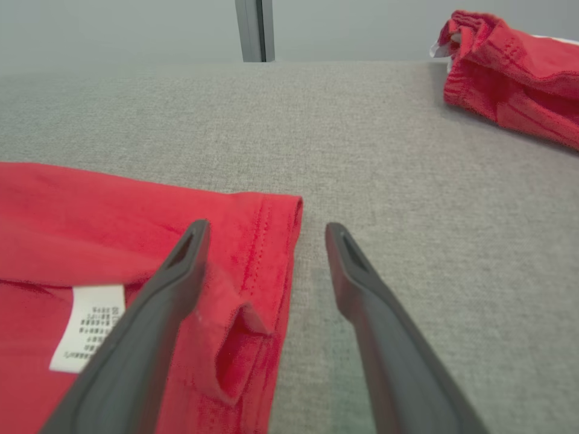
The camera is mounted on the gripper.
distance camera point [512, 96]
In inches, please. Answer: 7.1
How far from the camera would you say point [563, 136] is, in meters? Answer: 0.175
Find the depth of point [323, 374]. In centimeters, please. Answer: 10.3
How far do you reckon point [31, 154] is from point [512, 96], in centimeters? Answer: 30.9
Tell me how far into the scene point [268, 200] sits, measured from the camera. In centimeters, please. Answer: 14.5
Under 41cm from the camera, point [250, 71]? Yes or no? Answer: yes
